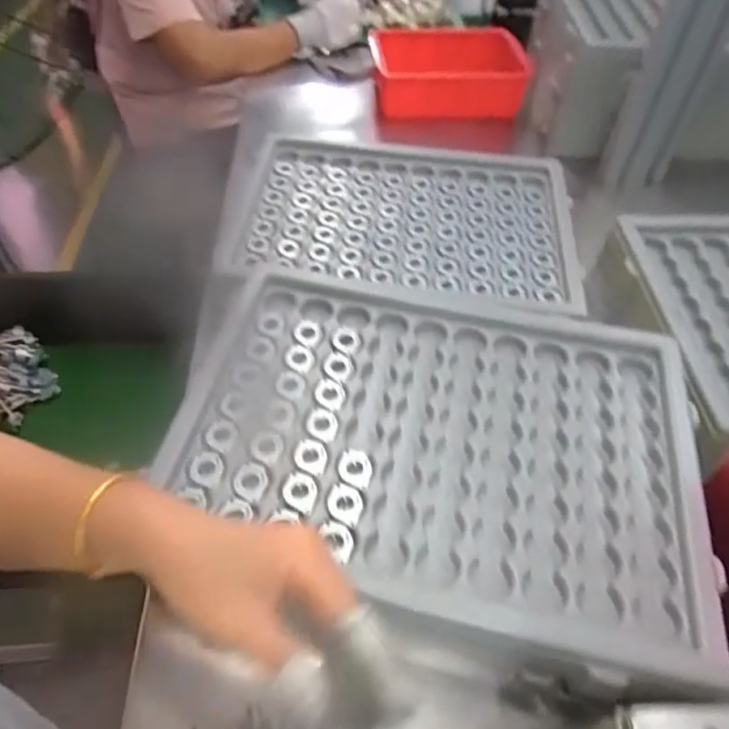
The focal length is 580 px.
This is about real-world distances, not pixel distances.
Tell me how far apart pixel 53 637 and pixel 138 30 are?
3.217 ft

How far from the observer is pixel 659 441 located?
47.2 cm

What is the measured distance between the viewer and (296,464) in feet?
1.434

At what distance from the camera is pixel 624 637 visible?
1.209 feet

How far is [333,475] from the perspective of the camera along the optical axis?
0.435 metres

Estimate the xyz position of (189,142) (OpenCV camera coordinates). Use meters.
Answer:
(-0.451, -0.574, 1.490)

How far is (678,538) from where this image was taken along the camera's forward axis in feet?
1.372

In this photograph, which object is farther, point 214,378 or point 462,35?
point 462,35

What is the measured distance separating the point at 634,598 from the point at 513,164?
0.604 meters

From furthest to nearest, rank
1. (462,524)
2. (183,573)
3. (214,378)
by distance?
(214,378)
(462,524)
(183,573)

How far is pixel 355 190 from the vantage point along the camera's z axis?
742mm

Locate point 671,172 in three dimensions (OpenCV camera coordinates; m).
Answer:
(0.482, -0.301, 0.925)

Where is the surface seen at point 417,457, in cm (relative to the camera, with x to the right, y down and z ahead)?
(4.2, 7.3, 46.1)

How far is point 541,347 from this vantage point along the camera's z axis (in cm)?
53.6

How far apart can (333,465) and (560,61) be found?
0.780 m

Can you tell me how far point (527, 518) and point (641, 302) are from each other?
0.311 metres

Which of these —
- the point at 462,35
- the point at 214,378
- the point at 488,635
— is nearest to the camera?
the point at 488,635

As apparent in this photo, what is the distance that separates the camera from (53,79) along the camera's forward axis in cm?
155.9

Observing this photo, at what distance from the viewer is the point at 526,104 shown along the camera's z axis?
102.5 cm

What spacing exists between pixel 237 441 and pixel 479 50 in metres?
0.908

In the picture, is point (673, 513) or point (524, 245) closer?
point (673, 513)

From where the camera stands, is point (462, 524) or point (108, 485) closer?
point (108, 485)

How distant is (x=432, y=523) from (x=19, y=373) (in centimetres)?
73.9
